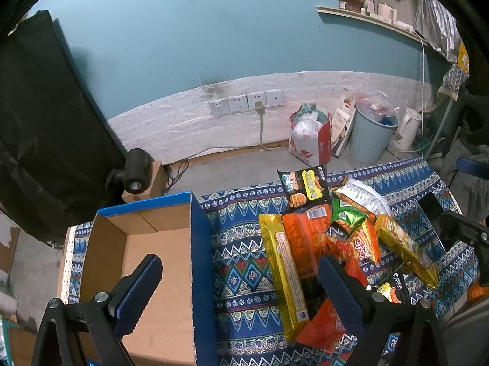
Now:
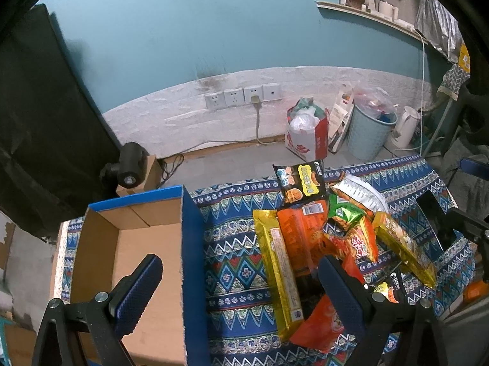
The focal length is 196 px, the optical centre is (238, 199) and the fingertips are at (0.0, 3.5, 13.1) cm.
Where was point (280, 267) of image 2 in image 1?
[286, 270]
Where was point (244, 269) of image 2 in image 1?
[251, 272]
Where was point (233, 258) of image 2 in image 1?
[239, 261]
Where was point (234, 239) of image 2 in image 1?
[241, 243]
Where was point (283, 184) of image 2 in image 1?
[288, 189]
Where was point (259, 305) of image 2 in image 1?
[266, 306]
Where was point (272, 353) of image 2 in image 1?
[278, 353]
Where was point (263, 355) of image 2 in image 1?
[270, 356]
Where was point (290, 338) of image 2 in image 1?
[296, 338]
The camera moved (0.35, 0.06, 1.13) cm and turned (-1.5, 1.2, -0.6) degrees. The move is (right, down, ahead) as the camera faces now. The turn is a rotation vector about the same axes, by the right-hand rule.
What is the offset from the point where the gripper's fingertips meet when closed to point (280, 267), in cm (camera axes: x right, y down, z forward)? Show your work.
Match in image 1: (286, 270)
Lens distortion: small
Corrected for the turn = (286, 270) rotated by (1.5, -1.2, 0.6) degrees = (281, 264)
Disparity in y = 264 - 267 = -3 px, too small to triangulate
Depth ~ 27.8 cm
Right of the camera ~ 6.3 cm
Down from the camera ~ 10.3 cm
Offset = (right, down, depth) - fingertips = (6.3, 10.3, 27.8) - (0.0, 3.5, 13.1) = (6.3, 6.8, 14.7) cm
Between the fingers? no
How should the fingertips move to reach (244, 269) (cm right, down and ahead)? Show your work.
Match in image 1: (251, 272)
Lens distortion: small
Corrected for the turn = (251, 272) rotated by (1.5, -1.2, 0.6) degrees = (246, 266)
Disparity in y = 266 - 269 = -3 px, too small to triangulate
Depth ~ 30.2 cm
Right of the camera ~ 1.0 cm
Down from the camera ~ 11.3 cm
Offset = (right, down, depth) - fingertips = (1.0, 11.3, 30.2) - (0.0, 3.5, 13.1) = (1.0, 7.8, 17.1) cm
Between the fingers? no
